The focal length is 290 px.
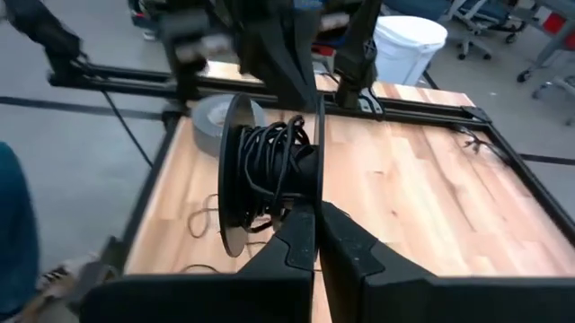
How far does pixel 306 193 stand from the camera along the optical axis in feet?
0.384

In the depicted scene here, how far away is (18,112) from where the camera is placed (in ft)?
5.163

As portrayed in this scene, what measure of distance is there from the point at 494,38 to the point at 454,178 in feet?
13.902

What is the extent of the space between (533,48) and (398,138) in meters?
4.318

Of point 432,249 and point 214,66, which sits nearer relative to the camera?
point 432,249

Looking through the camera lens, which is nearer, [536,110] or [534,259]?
[534,259]

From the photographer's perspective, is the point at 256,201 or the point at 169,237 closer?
the point at 256,201

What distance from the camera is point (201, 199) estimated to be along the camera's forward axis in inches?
18.18

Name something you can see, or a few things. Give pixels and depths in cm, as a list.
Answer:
- small round spool (269, 175): 11.9 cm

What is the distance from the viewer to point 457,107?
75.4cm

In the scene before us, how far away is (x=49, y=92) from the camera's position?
1.723 meters

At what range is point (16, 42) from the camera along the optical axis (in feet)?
6.677

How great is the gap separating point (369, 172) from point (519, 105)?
2.814 metres

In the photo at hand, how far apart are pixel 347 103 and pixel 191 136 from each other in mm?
348

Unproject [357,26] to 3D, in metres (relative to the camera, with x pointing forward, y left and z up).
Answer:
(0.537, -0.127, 0.254)

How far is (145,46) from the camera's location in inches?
88.23

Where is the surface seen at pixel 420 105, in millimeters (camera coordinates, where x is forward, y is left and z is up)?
(734, -335, 146)

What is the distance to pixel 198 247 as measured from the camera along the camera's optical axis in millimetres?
405
